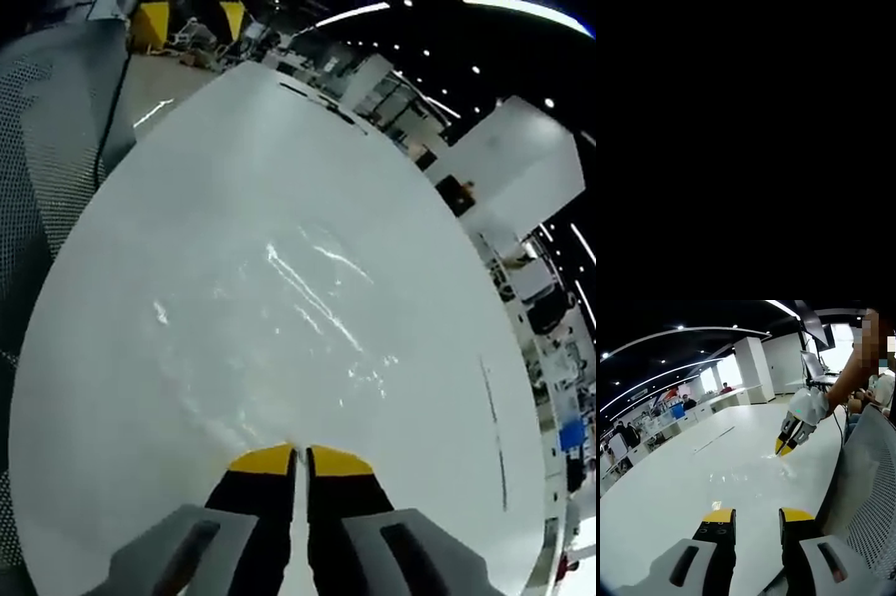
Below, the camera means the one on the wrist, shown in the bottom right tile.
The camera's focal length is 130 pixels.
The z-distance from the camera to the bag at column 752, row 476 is 36.3 centimeters.
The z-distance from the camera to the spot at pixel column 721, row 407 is 341.8 centimeters.
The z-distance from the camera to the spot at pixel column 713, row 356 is 467.8 centimeters.
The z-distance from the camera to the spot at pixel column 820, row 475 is 28.5 centimeters.
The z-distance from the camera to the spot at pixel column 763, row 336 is 368.6 centimeters.
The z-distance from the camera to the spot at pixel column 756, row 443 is 51.9 centimeters.
